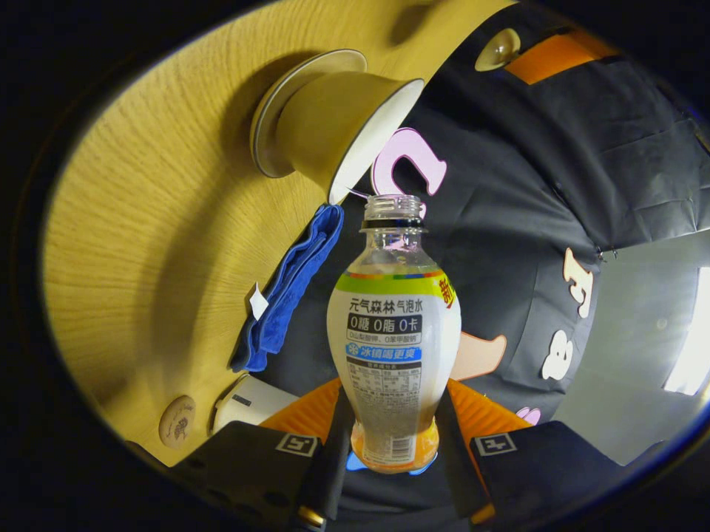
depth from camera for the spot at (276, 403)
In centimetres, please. 33.8 cm
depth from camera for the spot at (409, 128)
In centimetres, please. 56.6 cm
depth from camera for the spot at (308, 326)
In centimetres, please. 58.8 cm
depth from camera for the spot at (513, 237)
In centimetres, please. 73.6 cm
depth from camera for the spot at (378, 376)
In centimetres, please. 8.3 cm
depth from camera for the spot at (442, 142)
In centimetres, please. 60.7 cm
